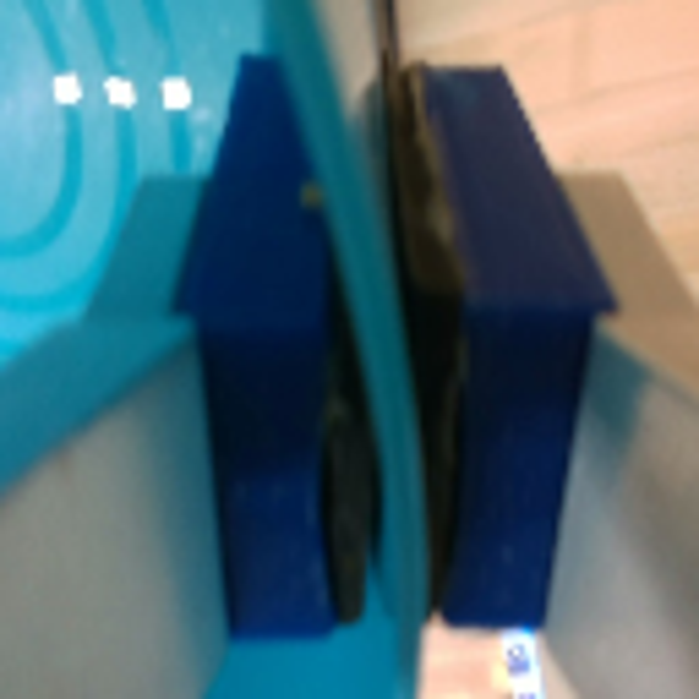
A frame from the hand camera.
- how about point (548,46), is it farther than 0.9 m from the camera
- No
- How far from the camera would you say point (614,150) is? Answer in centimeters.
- 42.1 cm
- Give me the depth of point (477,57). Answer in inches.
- 15.7 in
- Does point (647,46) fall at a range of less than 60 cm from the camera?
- Yes
